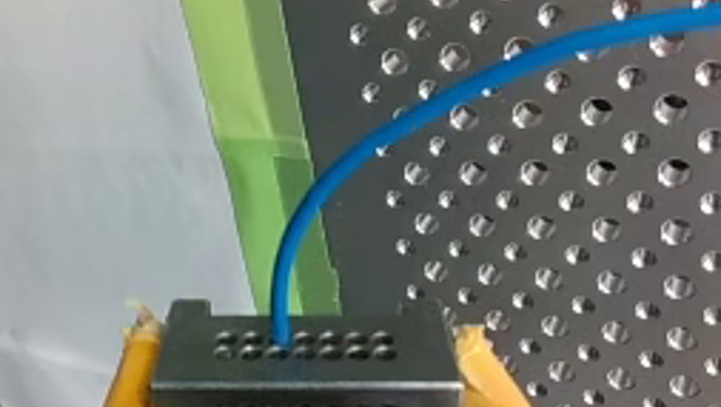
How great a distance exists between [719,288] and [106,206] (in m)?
0.251

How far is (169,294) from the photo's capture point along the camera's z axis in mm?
391

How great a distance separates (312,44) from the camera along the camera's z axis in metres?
0.286

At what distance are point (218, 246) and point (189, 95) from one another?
0.226 ft

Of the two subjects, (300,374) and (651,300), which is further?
(651,300)

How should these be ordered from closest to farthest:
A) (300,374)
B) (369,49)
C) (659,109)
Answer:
(300,374), (659,109), (369,49)

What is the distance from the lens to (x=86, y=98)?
348 mm

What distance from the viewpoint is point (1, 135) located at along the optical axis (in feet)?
1.276

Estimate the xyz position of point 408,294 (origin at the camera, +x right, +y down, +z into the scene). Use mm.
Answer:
(18, 34, 325)

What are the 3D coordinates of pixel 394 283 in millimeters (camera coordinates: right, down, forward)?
(13, 30, 324)

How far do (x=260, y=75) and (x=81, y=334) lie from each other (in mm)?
229

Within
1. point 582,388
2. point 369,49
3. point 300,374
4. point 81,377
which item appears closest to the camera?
point 300,374

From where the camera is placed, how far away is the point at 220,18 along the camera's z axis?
29.4cm

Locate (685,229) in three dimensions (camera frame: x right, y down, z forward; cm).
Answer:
(9.8, 0.8, 26.9)

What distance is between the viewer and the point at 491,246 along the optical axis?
297 mm

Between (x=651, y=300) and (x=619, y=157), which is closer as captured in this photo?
(x=619, y=157)

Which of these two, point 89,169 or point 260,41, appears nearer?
point 260,41

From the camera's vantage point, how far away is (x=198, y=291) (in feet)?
1.244

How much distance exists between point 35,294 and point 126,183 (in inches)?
5.39

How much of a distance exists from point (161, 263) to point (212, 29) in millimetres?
128

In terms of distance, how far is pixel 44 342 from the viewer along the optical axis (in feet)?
1.596

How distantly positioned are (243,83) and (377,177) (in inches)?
2.29

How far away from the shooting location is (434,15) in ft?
0.864
